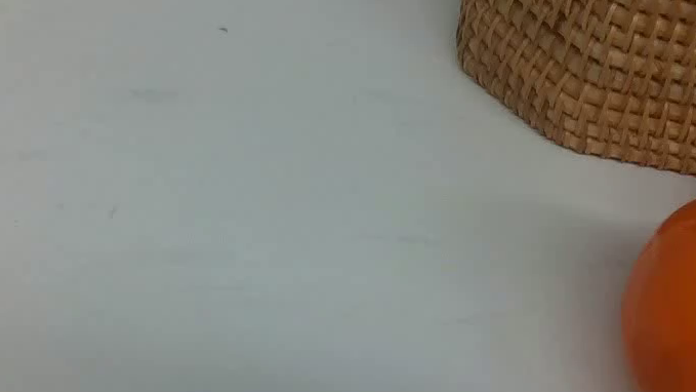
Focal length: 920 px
1. Estimate the camera's range to the spot at (149, 312).
24.9 cm
2. Taking depth into account, what's the distance between the spot at (165, 46) and the spot at (563, 104)?
14.2 cm
3. Seen from the camera, which is farther off, the spot at (165, 46) or the spot at (17, 282)?
The spot at (165, 46)
